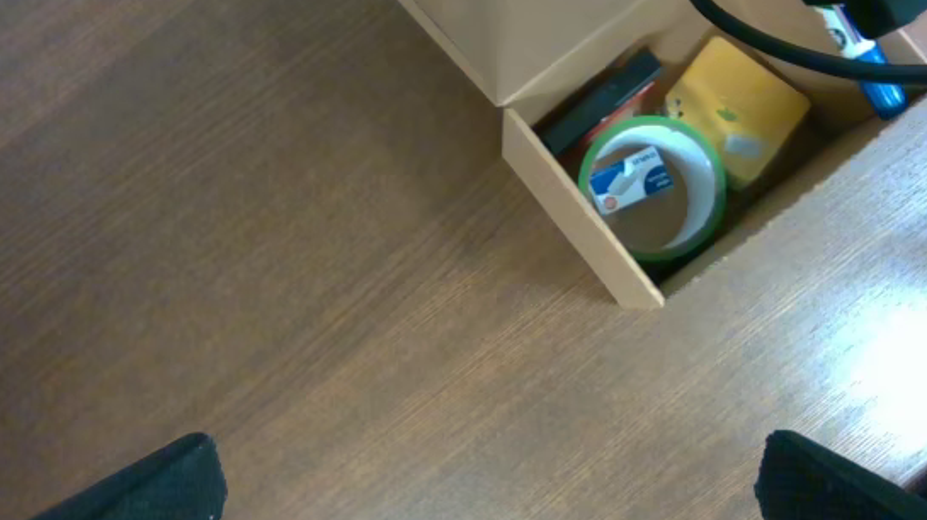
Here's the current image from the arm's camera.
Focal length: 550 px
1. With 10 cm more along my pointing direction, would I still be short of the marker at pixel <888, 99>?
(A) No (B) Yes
(B)
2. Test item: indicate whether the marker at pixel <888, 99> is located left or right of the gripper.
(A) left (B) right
(B)
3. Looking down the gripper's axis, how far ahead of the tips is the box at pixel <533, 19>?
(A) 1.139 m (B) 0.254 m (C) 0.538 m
(B)
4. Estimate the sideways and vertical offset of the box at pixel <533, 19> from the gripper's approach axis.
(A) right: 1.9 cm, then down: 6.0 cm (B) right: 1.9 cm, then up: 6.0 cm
(B)
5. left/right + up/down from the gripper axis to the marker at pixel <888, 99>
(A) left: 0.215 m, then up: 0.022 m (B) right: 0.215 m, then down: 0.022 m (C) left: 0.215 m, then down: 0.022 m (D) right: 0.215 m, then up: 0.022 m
(D)
